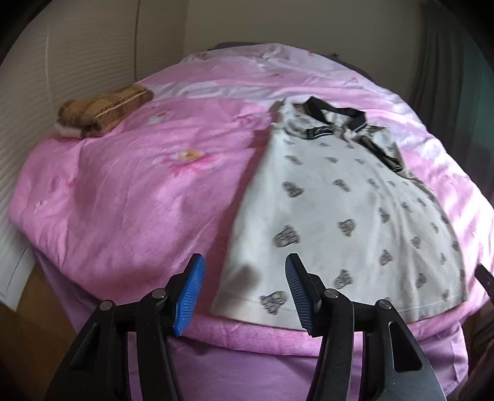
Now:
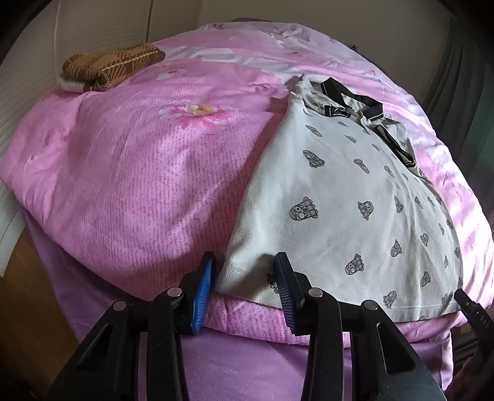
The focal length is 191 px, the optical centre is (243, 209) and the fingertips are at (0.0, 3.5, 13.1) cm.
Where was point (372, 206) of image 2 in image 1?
[354, 222]
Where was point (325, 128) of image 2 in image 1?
[305, 154]
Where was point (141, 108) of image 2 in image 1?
[136, 159]
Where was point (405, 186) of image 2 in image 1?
[391, 195]
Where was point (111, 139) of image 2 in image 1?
[114, 189]
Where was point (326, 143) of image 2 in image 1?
[305, 171]
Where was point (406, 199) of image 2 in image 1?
[392, 207]
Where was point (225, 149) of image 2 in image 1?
[213, 192]
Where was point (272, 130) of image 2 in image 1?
[253, 167]
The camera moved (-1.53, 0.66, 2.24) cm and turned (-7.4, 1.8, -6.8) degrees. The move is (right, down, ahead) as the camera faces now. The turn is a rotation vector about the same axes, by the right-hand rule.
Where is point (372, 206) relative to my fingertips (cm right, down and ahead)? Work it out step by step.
In image 1: (354, 222)
Lens distortion: too large to triangulate
Depth by eye: about 14.6 cm
Right of the camera: about 11.9 cm
Down from the camera: about -0.3 cm
Offset = (right, down, depth) - fingertips = (11.9, -0.3, 14.6) - (0.0, 3.5, 13.1) = (11.9, -3.8, 1.5) cm
Would closing now pinch that exact spot? no
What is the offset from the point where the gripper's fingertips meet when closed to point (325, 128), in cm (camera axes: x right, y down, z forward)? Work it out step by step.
In image 1: (305, 154)
Lens distortion: too large to triangulate
Depth by eye: about 19.8 cm
Right of the camera: about 9.8 cm
Down from the camera: about -9.7 cm
Offset = (right, down, depth) - fingertips = (9.8, -9.7, 19.8) - (0.0, 3.5, 13.1) = (9.8, -13.2, 6.7) cm
Would closing now pinch that exact spot? no
